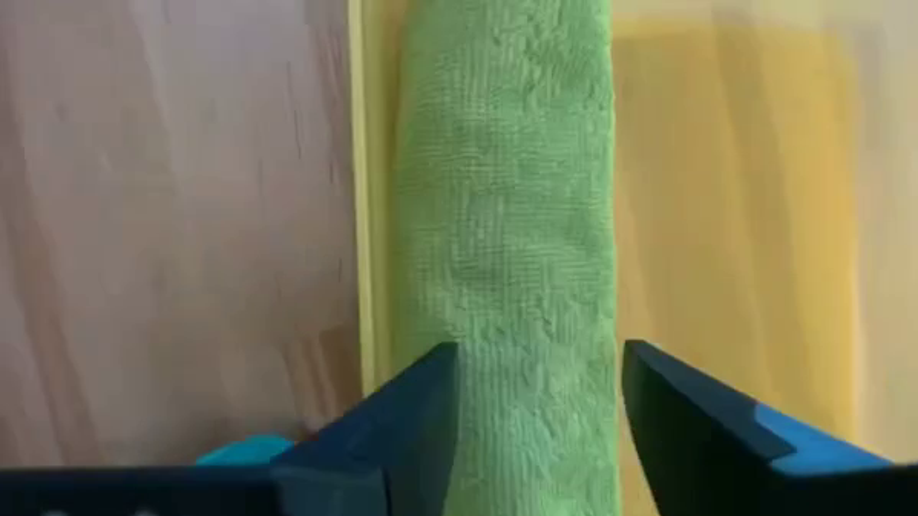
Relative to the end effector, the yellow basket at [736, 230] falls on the right.
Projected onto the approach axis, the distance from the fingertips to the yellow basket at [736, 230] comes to eight centimetres.
